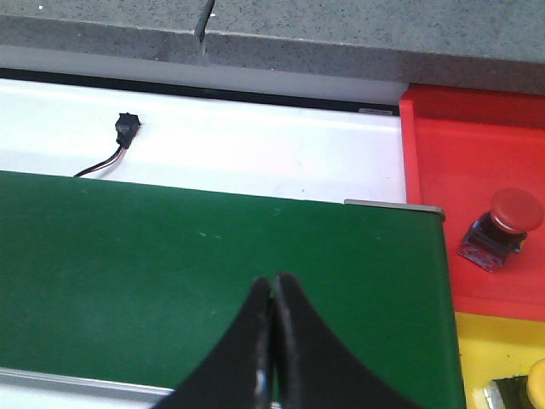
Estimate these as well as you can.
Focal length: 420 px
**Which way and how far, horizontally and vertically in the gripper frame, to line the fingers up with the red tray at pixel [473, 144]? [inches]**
right by 8.6 in, then down by 1.6 in

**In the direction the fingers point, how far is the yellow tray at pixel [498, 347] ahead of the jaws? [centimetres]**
approx. 17.9 cm

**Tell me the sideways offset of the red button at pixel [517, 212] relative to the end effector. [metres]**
right by 0.184 m

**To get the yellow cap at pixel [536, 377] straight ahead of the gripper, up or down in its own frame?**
down

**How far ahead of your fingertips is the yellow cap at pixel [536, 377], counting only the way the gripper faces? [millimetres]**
approx. 106 mm

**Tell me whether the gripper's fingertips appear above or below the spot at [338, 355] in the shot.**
above

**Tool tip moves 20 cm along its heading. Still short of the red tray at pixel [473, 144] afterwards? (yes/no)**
yes

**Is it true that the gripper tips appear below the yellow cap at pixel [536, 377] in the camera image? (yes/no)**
no

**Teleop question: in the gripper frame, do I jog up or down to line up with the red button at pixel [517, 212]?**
down

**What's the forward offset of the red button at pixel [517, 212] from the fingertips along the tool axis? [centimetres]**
approx. 20.1 cm

